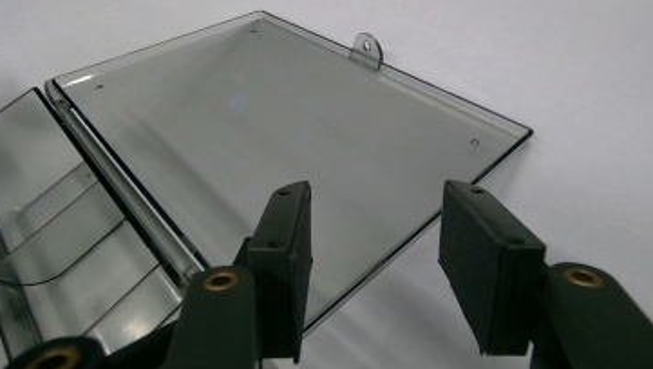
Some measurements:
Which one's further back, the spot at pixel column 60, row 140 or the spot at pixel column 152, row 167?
the spot at pixel column 60, row 140

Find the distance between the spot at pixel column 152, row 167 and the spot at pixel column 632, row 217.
20.7 cm

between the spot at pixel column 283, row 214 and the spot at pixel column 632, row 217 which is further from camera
the spot at pixel column 632, row 217

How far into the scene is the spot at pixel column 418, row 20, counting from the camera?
21.1 cm

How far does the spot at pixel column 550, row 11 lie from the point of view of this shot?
18.8 cm

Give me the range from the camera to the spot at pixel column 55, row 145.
23.8 cm

